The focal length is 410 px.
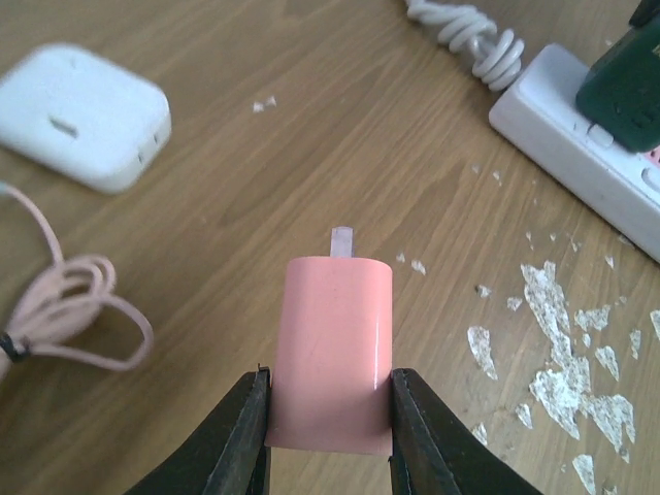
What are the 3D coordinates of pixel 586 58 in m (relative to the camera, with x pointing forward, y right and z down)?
(0.338, 0.218, -0.163)

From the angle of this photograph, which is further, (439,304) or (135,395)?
(439,304)

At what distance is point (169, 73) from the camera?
21.8 centimetres

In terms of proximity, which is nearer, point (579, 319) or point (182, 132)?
point (182, 132)

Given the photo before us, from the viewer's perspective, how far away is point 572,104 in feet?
0.831

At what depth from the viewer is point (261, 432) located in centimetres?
8.5

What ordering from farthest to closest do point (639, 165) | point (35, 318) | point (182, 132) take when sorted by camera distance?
point (639, 165)
point (182, 132)
point (35, 318)

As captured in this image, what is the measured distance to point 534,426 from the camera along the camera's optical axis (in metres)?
0.194

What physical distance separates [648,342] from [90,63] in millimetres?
333

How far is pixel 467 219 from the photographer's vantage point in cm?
23.4

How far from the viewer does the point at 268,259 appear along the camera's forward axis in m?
0.191

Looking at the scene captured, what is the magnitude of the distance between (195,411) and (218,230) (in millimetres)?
80

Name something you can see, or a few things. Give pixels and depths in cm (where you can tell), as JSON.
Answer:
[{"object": "small pink plastic charger", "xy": [330, 352], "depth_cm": 8.4}, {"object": "white square adapter", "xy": [84, 114], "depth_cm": 17.6}, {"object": "looped pink cable", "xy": [72, 310]}]

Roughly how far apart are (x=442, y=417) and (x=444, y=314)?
141mm

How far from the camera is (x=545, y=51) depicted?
27.1 centimetres

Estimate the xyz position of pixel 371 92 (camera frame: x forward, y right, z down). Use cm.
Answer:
(25.3, 2.7, -10.0)

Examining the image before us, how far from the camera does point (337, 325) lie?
86 millimetres

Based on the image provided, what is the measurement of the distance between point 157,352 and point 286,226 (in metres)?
0.081
